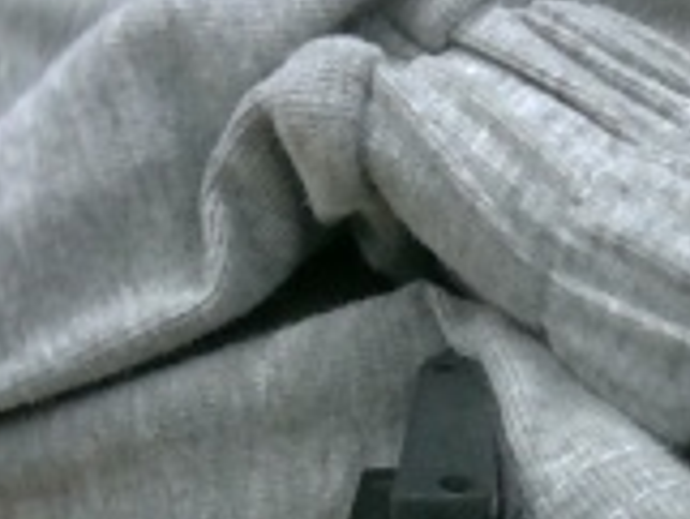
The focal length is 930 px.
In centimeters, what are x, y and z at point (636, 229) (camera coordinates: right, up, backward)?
(2.9, 0.3, -9.1)

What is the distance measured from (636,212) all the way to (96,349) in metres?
0.072

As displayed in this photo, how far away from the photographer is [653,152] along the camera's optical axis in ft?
0.325

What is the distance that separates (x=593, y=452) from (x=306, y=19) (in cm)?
6.7

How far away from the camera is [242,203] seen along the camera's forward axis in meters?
0.124

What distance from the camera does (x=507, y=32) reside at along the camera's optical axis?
0.380ft

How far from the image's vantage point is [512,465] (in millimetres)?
87

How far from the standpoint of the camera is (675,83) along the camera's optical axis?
0.112m

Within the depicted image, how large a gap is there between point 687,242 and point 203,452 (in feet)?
0.235

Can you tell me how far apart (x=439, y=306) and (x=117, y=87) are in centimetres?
5.0

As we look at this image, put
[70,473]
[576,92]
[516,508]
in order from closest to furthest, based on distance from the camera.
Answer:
[516,508] → [576,92] → [70,473]

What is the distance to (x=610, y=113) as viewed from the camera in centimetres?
10.4

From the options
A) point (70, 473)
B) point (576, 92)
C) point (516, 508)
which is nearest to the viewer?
point (516, 508)

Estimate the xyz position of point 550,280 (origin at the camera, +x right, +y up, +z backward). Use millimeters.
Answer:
(22, -2, -96)

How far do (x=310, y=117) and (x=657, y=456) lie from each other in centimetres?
5.6

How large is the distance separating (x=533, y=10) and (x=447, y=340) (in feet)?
0.144

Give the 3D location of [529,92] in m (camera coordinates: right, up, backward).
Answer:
(0.022, 0.020, -0.110)

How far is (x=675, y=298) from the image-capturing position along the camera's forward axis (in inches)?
3.56

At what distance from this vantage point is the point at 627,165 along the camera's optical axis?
0.096 m

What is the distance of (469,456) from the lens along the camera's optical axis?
0.272 ft

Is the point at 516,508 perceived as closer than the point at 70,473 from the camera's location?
Yes

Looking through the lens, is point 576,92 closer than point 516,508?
No
